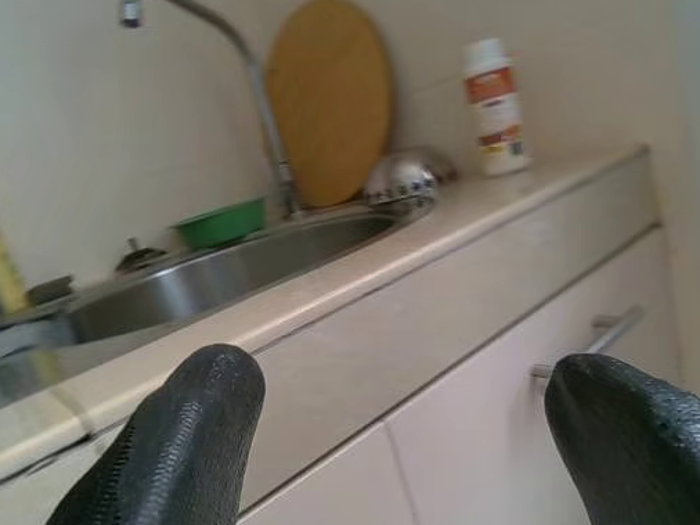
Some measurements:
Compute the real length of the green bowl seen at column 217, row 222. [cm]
around 12.5 centimetres
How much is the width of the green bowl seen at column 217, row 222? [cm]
Maybe 4.9 centimetres.
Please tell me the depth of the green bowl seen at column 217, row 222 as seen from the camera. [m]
Depth: 0.767 metres.
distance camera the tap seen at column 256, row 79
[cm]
Its depth is about 83.3 centimetres.
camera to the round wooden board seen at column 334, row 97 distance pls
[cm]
About 81.7 centimetres.
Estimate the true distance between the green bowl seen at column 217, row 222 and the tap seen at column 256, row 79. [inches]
It comes to 9.3 inches.
